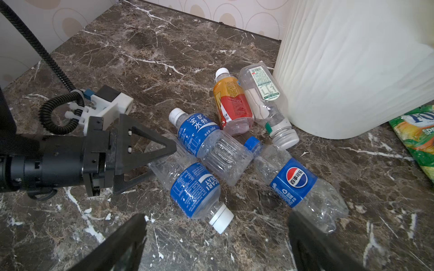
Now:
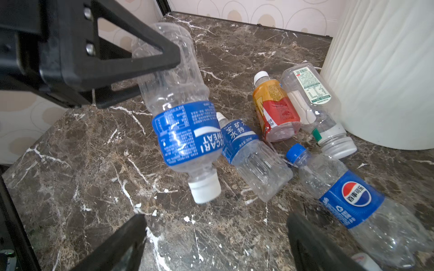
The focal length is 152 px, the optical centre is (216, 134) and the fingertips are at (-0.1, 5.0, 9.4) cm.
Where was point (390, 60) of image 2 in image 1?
[319, 64]
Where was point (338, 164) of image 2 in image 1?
[285, 153]
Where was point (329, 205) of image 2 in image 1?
[277, 189]
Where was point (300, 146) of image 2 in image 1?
[254, 139]
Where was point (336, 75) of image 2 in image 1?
[283, 75]
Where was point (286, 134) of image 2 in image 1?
[241, 128]
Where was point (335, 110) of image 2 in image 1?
[284, 106]
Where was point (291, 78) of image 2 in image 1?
[248, 76]
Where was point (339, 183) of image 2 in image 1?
[284, 169]
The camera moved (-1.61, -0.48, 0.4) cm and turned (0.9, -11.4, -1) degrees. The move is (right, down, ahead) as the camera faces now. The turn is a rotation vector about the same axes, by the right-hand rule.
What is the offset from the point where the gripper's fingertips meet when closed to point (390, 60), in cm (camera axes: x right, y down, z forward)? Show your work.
Same point in image 1: (319, 64)
Lens distortion: small
Without the rotation = (319, 64) rotated by (-0.9, 11.4, 1) degrees = (371, 57)
Shift in x = 371 − 390 = -19 px
Pixels from centre = 371 − 216 = 155 px
Depth = (focal length × move right − pixels from centre × move ahead) / shift = (152 × (-1.61) − 155 × 0.4) / (-19) = (-244.72 − 62) / (-19) = -306.72 / (-19) = 16.1 cm
Right of the camera ≈ 18.5 cm
Down from the camera ≈ -7.4 cm
From the fingertips = (right, down, depth) − fingertips = (18.5, -7.4, 16.1) − (-0.1, 5.0, 9.4) = (18.6, -12.4, 6.7) cm
If I closed now, would that point be between the fingertips? no
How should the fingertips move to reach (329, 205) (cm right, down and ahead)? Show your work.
Same point in image 1: (277, 189)
Lens distortion: small
Without the rotation = (277, 189) rotated by (-0.9, 11.4, 1) degrees = (315, 199)
Shift in x = 315 − 329 = -14 px
Pixels from centre = 315 − 216 = 99 px
Depth = (focal length × move right − pixels from centre × move ahead) / shift = (152 × (-1.61) − 99 × 0.4) / (-14) = (-244.72 − 39.6) / (-14) = -284.32 / (-14) = 20.3 cm
Right of the camera ≈ 15.1 cm
Down from the camera ≈ 9.0 cm
From the fingertips = (right, down, depth) − fingertips = (15.1, 9.0, 20.3) − (-0.1, 5.0, 9.4) = (15.2, 4.0, 10.9) cm
If I closed now, would that point be between the fingertips? no
